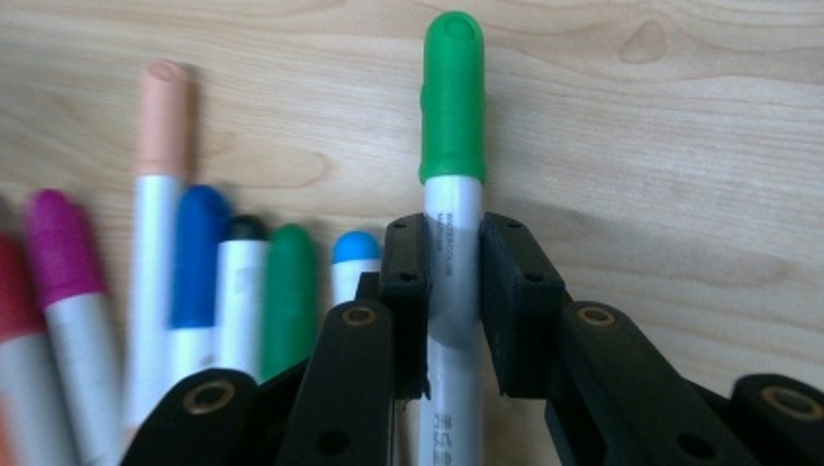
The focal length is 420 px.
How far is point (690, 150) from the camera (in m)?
0.12
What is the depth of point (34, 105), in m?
0.19
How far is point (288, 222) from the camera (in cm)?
14.5
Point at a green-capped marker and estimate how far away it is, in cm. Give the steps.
Location: (451, 125)
Opposite edges: (420, 98), (484, 98)
Size in the image = 484 − 420 = 64 px
Actual size ≈ 1.6 cm
Distance from the camera = focal length × actual size ÷ size in the image = 420 × 1.6 ÷ 64 = 10.5 cm
